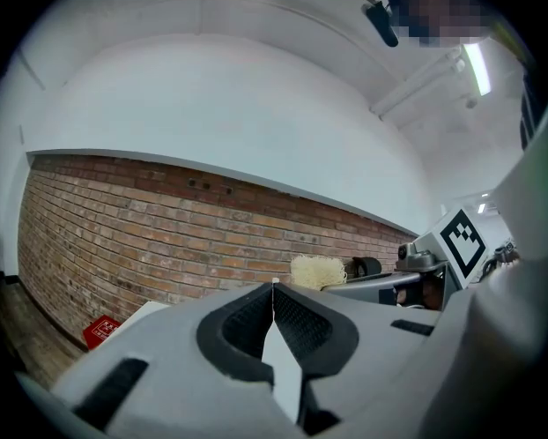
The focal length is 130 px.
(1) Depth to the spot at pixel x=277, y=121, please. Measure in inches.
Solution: It's roughly 25.3 inches from the lens.
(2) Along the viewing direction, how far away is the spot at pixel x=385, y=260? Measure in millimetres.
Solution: Depth: 1039 millimetres.
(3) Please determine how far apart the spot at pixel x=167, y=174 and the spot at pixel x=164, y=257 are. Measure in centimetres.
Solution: approx 41.6 centimetres
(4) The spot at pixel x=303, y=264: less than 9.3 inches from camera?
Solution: yes
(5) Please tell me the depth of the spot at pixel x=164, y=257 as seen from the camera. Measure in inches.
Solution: Looks like 20.2 inches.
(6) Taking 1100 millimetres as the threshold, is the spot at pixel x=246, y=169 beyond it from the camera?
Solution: no
